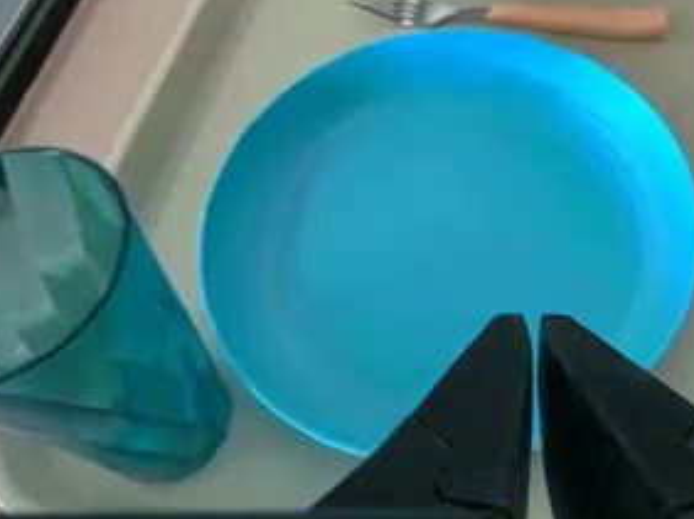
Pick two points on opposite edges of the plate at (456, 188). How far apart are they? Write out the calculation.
True size ≈ 25.1 cm
Opposite edges: (205, 299), (680, 152)
Size in pixels = √((680 - 205)² + (299 - 152)²) = 497 px
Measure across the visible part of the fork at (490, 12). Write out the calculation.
True size ≈ 20.9 cm
Opposite edges: (349, 0), (668, 29)
Size in pixels = √((668 - 349)² + (29 - 0)²) = 320 px
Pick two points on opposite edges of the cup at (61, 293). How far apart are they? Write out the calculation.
True size ≈ 8.8 cm
Opposite edges: (11, 426), (107, 175)
Size in pixels = √((107 - 11)² + (426 - 175)²) = 269 px
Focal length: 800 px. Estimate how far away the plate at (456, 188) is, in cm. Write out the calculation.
Distance = focal length × true size / size in pixels = 800 × 25.1 / 497 = 40.4 cm
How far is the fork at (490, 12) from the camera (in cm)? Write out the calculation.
Distance = focal length × true size / size in pixels = 800 × 20.9 / 320 = 52.2 cm
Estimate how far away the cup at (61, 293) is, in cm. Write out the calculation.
Distance = focal length × true size / size in pixels = 800 × 8.8 / 269 = 26.2 cm
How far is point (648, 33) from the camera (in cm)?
50.0
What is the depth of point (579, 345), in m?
0.092
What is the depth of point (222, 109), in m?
0.491
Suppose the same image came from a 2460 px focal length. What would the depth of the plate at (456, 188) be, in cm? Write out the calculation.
Distance = focal length × true size / size in pixels = 2460 × 25.1 / 497 = 124.2 cm
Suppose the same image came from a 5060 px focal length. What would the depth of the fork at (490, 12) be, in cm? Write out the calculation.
Distance = focal length × true size / size in pixels = 5060 × 20.9 / 320 = 330.5 cm
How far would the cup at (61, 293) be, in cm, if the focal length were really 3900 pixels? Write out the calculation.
Distance = focal length × true size / size in pixels = 3900 × 8.8 / 269 = 127.6 cm
